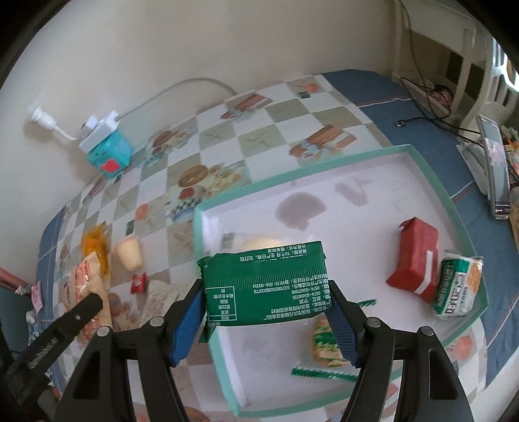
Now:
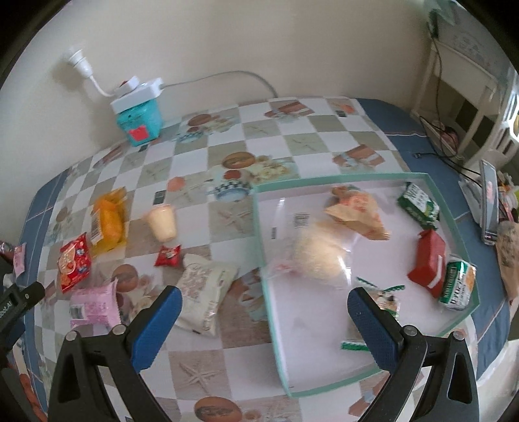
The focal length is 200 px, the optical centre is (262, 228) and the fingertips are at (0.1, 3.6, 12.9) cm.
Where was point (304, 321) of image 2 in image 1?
[253, 342]
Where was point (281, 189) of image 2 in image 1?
[228, 201]
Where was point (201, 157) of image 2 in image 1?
[161, 179]
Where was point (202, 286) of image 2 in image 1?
[161, 310]
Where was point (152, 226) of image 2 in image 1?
[121, 258]
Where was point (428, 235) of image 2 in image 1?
[411, 225]
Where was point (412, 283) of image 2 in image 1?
[393, 290]
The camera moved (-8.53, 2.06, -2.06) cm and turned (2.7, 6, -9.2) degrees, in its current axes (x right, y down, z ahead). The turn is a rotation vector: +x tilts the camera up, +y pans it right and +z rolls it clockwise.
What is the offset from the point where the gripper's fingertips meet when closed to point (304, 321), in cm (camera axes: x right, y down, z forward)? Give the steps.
Same point in image 1: (253, 342)
Lens distortion: too large to triangulate
Depth ≈ 18.5 cm
Right of the camera ≈ 4.2 cm
Down from the camera ≈ 9.4 cm
Offset = (right, down, depth) - fingertips = (4.2, 9.4, 18.5) - (0.1, 3.6, 12.9) = (4.1, 5.8, 5.6) cm
Between the fingers? no
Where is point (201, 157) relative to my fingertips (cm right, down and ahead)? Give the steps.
Same point in image 1: (161, 179)
Lens distortion: too large to triangulate
Depth ≈ 30.6 cm
Right of the camera ≈ -10.2 cm
Down from the camera ≈ -11.9 cm
Offset = (right, down, depth) - fingertips = (-10.2, -11.9, 30.6) - (0.1, 3.6, 12.9) = (-10.3, -15.5, 17.7) cm
Between the fingers? no
